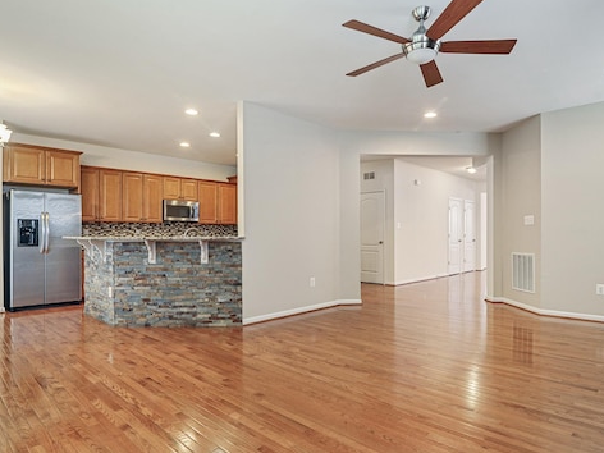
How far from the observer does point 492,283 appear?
18.6 ft

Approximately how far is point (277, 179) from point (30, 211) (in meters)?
3.76

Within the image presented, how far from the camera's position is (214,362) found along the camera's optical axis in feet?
10.3

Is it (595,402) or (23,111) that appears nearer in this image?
(595,402)

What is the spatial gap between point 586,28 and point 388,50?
1497 millimetres

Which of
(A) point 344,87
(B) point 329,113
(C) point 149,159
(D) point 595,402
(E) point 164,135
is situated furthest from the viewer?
(C) point 149,159

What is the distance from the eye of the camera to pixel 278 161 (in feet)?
15.5

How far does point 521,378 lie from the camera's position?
2672 millimetres

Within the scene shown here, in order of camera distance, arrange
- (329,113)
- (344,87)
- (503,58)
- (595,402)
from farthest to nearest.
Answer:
(329,113) > (344,87) > (503,58) > (595,402)

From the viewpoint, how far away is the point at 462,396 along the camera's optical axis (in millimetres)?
2400

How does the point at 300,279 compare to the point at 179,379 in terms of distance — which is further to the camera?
the point at 300,279

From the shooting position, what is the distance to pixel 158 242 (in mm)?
4346

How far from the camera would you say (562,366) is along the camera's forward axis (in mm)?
2891

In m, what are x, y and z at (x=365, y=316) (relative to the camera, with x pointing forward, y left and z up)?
(4.78, -0.85, -1.19)

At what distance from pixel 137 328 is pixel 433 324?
11.5ft

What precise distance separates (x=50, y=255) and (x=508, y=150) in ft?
23.5

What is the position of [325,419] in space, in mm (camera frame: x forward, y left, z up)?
(2141, -143, -1135)

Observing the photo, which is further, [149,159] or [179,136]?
[149,159]

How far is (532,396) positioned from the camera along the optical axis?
2.37m

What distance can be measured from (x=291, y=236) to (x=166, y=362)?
88.1 inches

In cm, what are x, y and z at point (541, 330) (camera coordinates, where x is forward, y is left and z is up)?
(398, -269, -117)

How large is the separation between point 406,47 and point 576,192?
349 cm

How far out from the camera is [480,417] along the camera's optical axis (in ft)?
6.92
